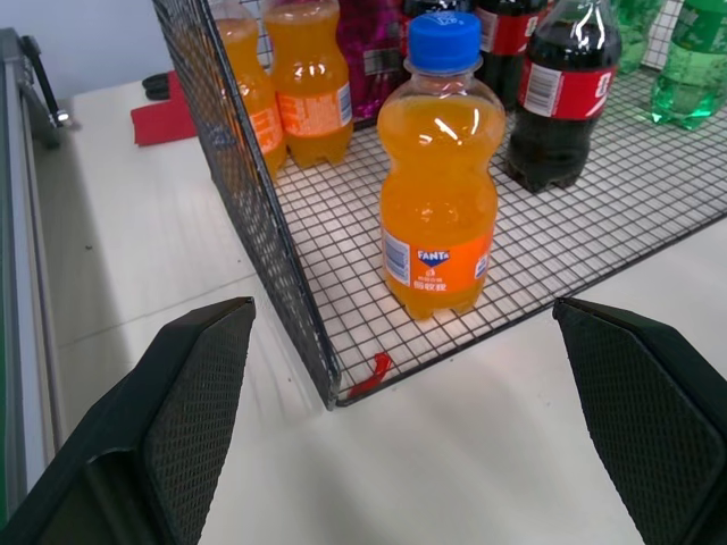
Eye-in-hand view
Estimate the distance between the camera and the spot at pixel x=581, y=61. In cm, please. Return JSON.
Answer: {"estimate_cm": 28.3}
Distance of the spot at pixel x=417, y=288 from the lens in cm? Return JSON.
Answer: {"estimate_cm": 25.2}
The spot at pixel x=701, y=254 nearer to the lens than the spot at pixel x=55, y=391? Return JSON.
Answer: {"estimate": false}
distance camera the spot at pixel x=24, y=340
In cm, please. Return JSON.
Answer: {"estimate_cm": 19.8}
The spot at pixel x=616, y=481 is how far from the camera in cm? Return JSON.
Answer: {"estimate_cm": 7.9}
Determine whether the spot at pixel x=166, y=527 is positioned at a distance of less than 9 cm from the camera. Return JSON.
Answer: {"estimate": true}
